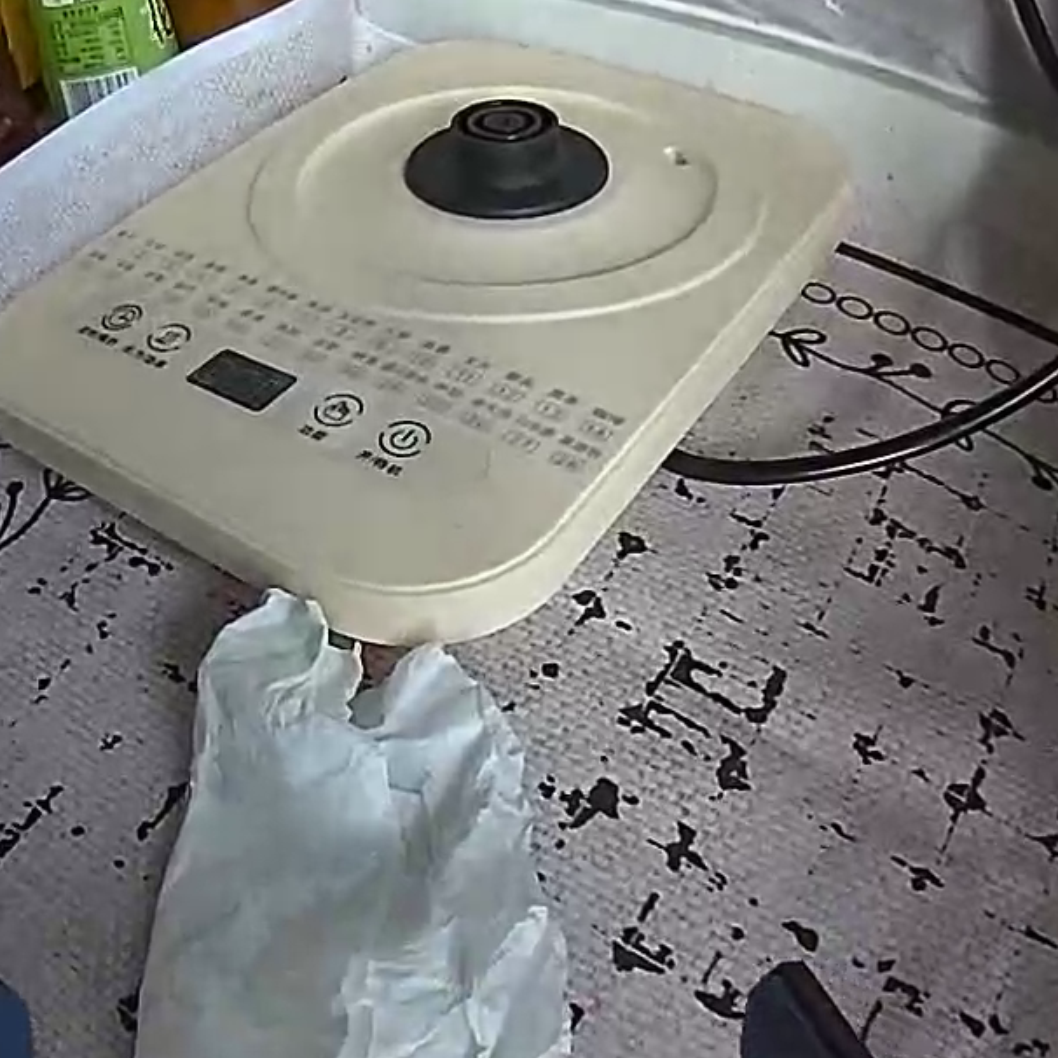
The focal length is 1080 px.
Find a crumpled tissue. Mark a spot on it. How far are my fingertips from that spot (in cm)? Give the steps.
Where the fingertips would meet: pixel (391, 984), depth ≈ 12.9 cm
Crumpled tissue: pixel (358, 906), depth ≈ 17.5 cm
Ahead = object depth − fingertip depth = 17.5 − 12.9 = 4.6 cm
Right of the fingertips ≈ -0.5 cm
Down from the fingertips ≈ 0.0 cm
Straight-line distance = √(ahead² + right² + down²) = √(4.6² + (-0.5)² + 0.0²) = 4.6 cm
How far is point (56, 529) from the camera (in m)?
0.25
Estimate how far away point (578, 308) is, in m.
0.23
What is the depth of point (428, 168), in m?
0.27
